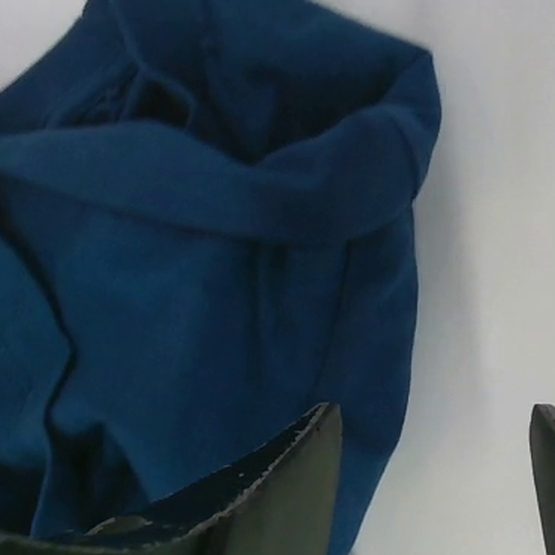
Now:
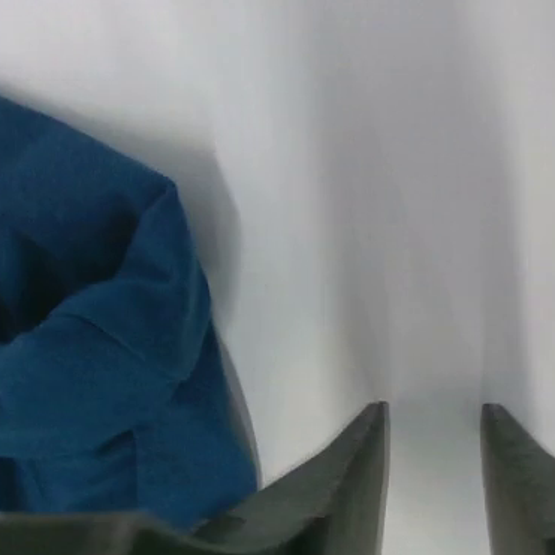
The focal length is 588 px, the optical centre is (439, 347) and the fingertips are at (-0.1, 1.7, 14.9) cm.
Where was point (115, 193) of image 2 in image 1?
[385, 54]
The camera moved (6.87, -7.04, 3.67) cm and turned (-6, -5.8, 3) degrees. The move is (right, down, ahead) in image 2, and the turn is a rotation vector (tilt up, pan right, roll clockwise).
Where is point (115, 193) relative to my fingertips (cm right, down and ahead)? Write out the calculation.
Same point in image 1: (385, 54)
Lens distortion: small
Without the rotation = (385, 54) rotated by (6, 5.8, -3) degrees = (425, -24)
Disparity in x = 425 − 115 = 310 px
Pixels from centre = 425 − 439 = -14 px
Depth = (focal length × move right − pixels from centre × move ahead) ÷ disparity = (588 × 6.87 − (-14) × 3.67) ÷ 310 = (4039.56 − (-51.38)) ÷ 310 = 4090.94 ÷ 310 = 13.2 cm
Right of the camera = (x − centre x) × depth ÷ focal length = (115 − 439) × 13.2 ÷ 588 = -7.3 cm
Down from the camera = (y − centre y) × depth ÷ focal length = (193 − 347) × 13.2 ÷ 588 = -3.5 cm
Offset = (right, down, depth) − fingertips = (-7.3, -3.5, 13.2) − (-0.1, 1.7, 14.9) = (-7.2, -5.2, -1.7) cm
If I closed now, would that point be between the fingertips? no
